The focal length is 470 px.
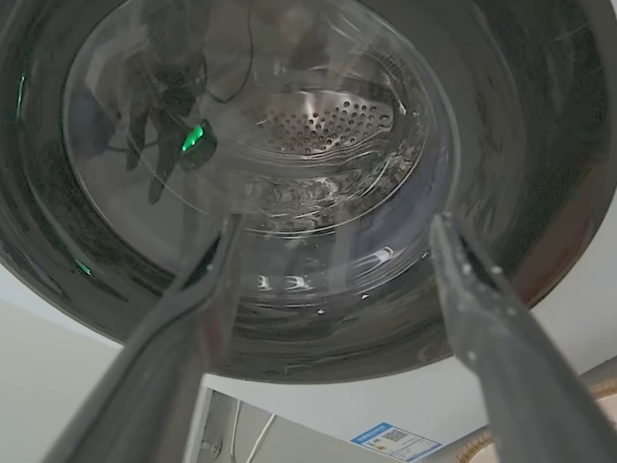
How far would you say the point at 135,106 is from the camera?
0.37 metres

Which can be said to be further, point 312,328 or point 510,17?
point 312,328

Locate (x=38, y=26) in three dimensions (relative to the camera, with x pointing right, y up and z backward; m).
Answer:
(-0.166, 0.126, -0.285)

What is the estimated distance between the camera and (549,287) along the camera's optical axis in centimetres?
36.5

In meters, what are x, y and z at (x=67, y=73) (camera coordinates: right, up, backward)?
(-0.162, 0.106, -0.315)

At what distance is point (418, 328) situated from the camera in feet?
1.40

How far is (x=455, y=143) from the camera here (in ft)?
1.07

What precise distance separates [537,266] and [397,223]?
122 mm

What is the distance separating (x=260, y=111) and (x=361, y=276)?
18.2cm

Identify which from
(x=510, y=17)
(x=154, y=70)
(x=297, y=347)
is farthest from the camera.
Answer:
(x=297, y=347)

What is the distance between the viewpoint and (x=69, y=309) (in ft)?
1.44

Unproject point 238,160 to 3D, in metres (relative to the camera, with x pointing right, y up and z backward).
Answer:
(-0.063, 0.063, -0.418)

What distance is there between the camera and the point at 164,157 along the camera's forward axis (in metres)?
0.41

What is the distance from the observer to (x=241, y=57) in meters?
0.34

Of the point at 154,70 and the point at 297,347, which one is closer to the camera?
the point at 154,70

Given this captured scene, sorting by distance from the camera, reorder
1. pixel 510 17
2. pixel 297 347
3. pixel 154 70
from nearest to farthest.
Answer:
pixel 510 17
pixel 154 70
pixel 297 347

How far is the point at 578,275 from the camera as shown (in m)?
0.43

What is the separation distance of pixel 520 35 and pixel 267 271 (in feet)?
1.04

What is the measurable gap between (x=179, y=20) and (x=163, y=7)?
1.6 centimetres

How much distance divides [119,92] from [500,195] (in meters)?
0.29

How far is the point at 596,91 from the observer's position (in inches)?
10.35

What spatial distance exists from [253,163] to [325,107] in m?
0.09

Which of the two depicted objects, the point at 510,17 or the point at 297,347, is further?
the point at 297,347
